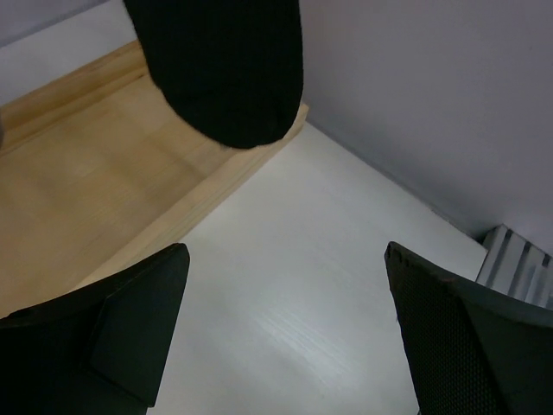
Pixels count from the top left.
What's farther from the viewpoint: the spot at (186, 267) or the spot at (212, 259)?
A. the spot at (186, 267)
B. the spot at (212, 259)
B
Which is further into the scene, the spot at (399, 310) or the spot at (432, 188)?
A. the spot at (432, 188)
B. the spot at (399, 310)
A
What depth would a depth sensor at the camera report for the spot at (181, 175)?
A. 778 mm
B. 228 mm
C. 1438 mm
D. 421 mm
D
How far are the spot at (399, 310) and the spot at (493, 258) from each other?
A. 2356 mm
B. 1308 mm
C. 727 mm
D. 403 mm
D
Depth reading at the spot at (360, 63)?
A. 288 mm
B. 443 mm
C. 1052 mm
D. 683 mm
B
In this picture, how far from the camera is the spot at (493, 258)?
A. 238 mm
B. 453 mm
B
